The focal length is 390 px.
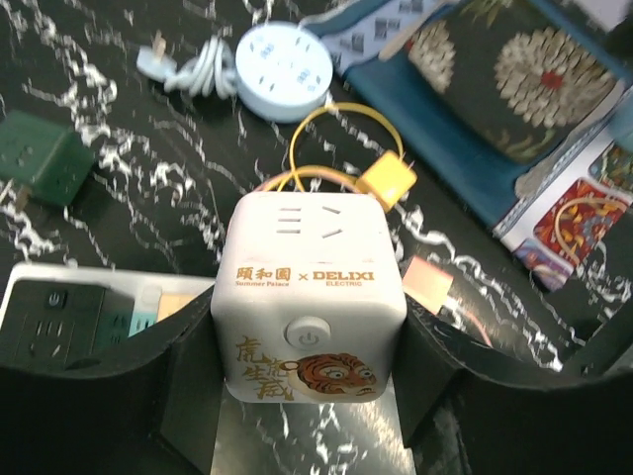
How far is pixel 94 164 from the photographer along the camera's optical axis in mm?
373

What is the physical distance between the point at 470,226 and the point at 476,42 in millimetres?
231

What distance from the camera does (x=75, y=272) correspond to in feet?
1.033

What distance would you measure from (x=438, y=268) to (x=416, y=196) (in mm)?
78

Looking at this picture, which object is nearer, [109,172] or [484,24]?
[109,172]

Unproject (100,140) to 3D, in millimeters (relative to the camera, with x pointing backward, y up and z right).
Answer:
(-381, 101, -217)

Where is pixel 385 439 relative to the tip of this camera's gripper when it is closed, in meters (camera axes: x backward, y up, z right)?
(-0.184, -0.153, 0.060)

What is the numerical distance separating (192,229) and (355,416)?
0.741 ft

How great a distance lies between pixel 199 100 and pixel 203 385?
36.8 cm

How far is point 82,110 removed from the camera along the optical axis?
0.388 m

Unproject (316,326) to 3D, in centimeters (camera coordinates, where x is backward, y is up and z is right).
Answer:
(-10.6, -2.3, -0.1)

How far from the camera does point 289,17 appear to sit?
45.1cm

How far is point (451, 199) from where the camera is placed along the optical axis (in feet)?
1.336

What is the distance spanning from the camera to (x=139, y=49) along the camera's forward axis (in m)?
0.416

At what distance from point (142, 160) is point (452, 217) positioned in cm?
31.9

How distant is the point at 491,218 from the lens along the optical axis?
392 mm

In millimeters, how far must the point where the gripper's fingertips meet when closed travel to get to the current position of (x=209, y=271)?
230

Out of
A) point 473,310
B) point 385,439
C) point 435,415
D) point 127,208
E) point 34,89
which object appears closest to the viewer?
point 435,415

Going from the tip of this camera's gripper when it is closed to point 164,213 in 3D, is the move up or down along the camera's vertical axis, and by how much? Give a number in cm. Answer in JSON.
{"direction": "up", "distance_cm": 4.6}

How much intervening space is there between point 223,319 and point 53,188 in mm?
304

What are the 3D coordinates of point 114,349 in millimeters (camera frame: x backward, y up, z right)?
(-91, -26, -48)

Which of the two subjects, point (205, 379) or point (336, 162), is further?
point (336, 162)

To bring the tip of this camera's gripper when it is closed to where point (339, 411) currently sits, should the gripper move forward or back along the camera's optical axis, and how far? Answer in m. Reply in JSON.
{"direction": "forward", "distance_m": 0.186}

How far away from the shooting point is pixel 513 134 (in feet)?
1.384

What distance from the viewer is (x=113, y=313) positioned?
271 mm

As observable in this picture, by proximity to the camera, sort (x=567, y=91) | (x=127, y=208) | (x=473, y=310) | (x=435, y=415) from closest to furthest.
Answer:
(x=435, y=415) → (x=473, y=310) → (x=127, y=208) → (x=567, y=91)

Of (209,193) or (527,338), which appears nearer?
(527,338)
